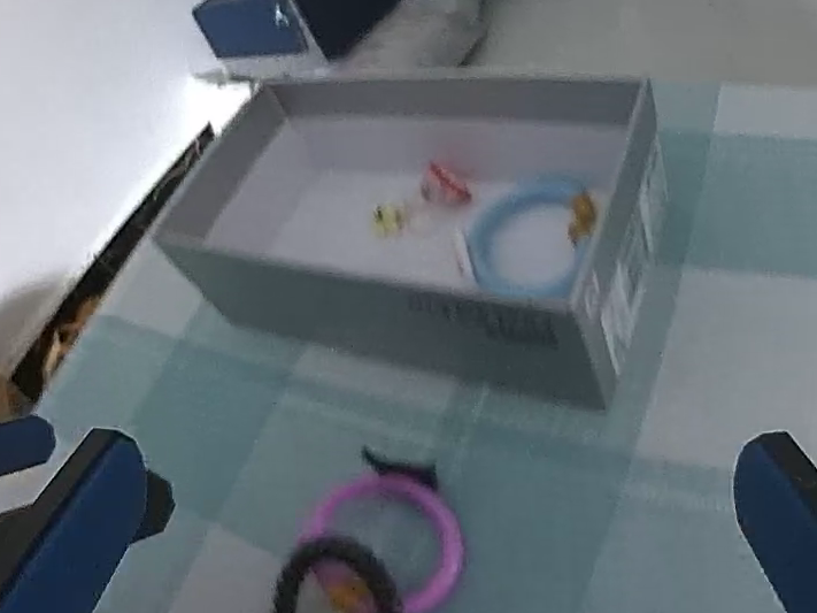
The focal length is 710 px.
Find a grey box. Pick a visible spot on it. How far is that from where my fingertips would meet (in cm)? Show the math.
Where the fingertips would meet: at (450, 425), depth ≈ 12.9 cm
Grey box: at (267, 228), depth ≈ 33.3 cm
Ahead = object depth - fingertip depth = 33.3 - 12.9 = 20.4 cm
Right of the fingertips ≈ -8.6 cm
Down from the fingertips ≈ -3.7 cm
Total distance = √(ahead² + right² + down²) = √(20.4² + (-8.6)² + (-3.7)²) = 22.4 cm
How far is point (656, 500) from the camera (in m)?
0.20
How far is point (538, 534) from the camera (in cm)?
20.9
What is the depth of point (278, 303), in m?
0.27
